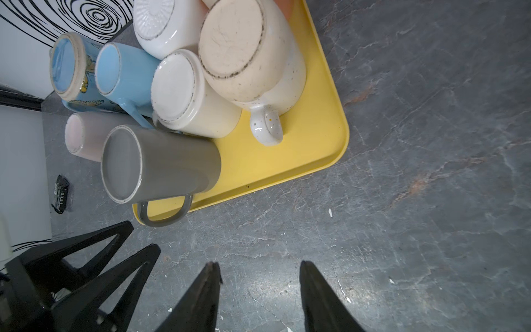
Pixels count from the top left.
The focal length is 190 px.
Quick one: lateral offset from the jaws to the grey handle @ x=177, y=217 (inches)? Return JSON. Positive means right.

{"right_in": -4.5}

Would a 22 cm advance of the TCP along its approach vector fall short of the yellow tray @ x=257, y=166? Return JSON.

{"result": false}

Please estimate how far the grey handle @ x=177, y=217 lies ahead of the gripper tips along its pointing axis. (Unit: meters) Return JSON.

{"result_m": 0.148}

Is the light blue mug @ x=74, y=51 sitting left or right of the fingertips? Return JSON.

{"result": "left"}

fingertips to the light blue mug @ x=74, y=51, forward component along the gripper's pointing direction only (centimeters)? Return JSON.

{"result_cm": 20.5}

